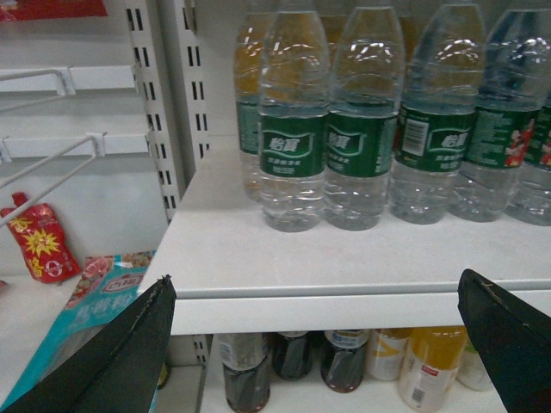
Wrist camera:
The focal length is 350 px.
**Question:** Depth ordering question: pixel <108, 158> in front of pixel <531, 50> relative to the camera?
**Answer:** No.

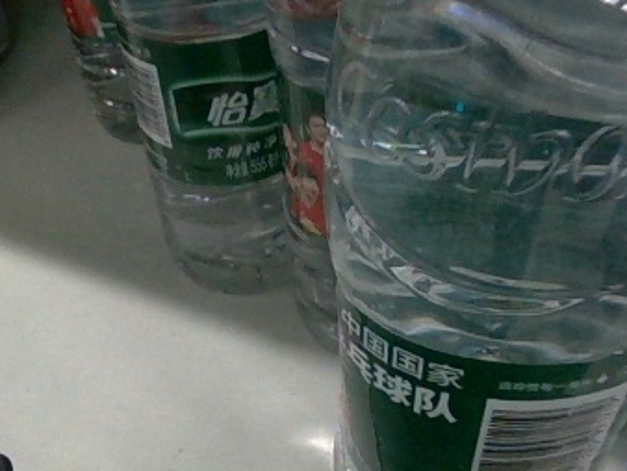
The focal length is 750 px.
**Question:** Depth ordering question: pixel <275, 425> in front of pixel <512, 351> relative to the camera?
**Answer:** No.

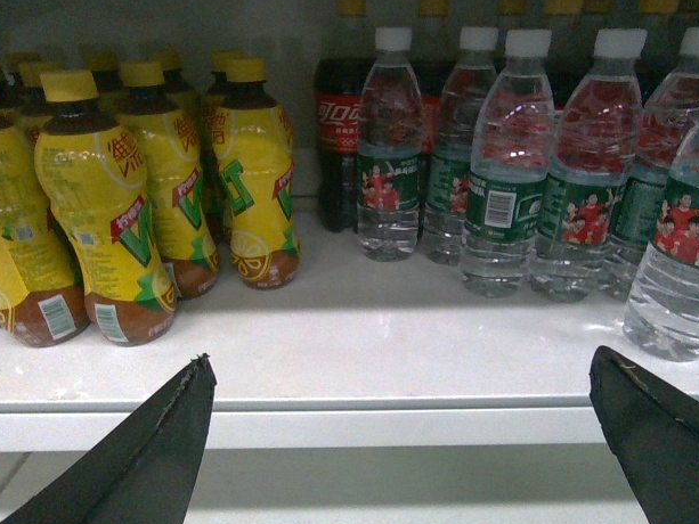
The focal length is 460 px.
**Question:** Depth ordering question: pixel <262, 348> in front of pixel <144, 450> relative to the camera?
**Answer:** No.

